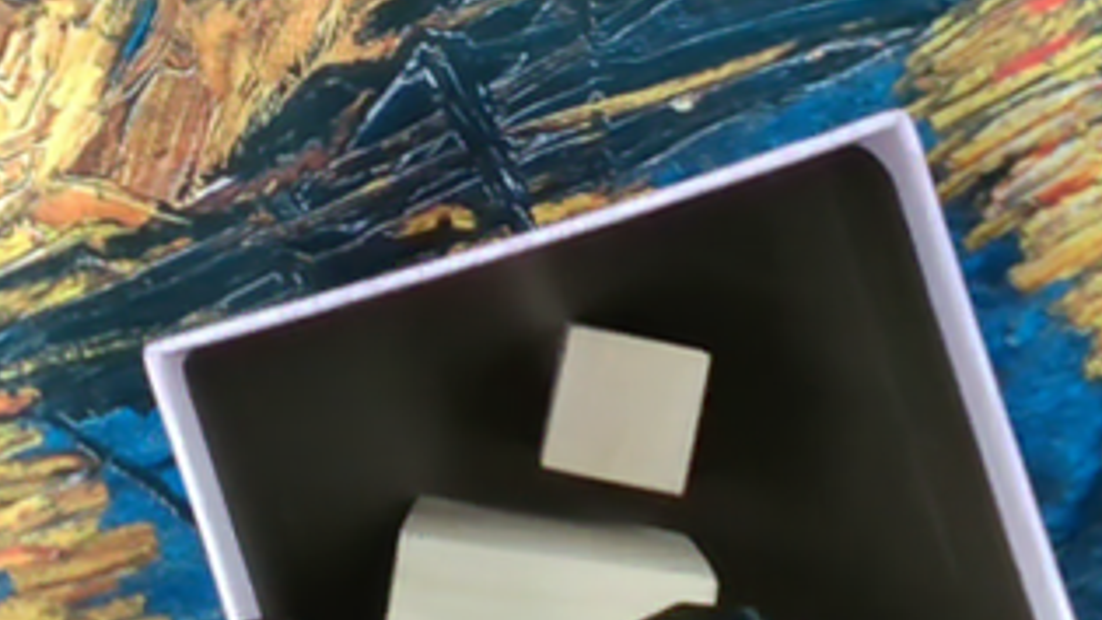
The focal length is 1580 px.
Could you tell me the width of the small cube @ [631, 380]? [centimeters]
3.0 cm, roughly.

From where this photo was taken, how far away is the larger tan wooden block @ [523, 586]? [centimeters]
About 30.0 cm.

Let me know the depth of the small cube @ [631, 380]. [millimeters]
The depth is 328 mm.

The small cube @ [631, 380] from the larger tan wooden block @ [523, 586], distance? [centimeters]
The distance is about 5.2 cm.

